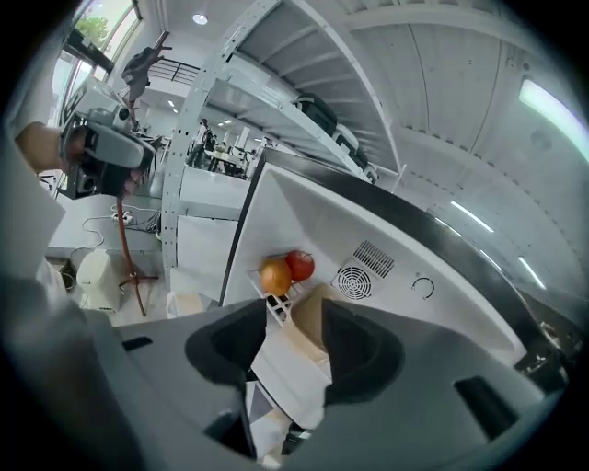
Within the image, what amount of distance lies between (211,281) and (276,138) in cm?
104.2

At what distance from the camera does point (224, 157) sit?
202.0cm

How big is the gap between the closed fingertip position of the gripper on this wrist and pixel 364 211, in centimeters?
9.9

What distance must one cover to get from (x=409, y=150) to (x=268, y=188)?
3.56 metres

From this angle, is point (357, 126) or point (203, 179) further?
point (357, 126)

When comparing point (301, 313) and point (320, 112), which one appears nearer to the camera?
point (301, 313)

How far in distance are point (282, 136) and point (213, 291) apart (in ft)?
3.29

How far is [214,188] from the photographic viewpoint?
58.4cm

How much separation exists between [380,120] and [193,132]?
1054mm

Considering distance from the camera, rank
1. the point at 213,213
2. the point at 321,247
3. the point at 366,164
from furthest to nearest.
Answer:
the point at 366,164 > the point at 213,213 > the point at 321,247

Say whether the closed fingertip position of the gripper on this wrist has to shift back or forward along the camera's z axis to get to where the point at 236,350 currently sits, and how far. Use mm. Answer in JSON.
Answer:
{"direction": "back", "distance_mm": 48}

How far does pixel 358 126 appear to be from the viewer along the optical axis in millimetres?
939

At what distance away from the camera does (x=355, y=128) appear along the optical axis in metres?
1.00

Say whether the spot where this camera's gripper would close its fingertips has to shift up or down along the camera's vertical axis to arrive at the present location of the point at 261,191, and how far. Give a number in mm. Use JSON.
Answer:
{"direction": "up", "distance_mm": 121}

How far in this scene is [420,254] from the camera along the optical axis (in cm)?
8.3

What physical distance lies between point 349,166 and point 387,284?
2.304ft

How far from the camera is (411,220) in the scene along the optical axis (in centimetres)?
8.7

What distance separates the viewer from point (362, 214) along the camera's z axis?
11.3 centimetres

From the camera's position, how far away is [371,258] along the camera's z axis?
0.29m

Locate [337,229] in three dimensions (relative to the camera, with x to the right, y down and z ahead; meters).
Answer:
(0.108, -0.009, 0.337)

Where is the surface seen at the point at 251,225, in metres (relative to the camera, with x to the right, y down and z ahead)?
(-0.078, -0.013, 0.249)

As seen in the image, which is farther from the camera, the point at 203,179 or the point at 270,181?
the point at 203,179

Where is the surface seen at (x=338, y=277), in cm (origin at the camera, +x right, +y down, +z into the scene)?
(11.1, 11.1, 33.1)

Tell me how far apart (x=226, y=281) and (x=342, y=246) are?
294mm

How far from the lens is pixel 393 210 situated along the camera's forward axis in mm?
96

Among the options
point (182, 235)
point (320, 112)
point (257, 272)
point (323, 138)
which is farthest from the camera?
point (182, 235)

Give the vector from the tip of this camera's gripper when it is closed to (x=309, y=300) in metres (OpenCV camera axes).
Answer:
(0.041, 0.092, 0.173)
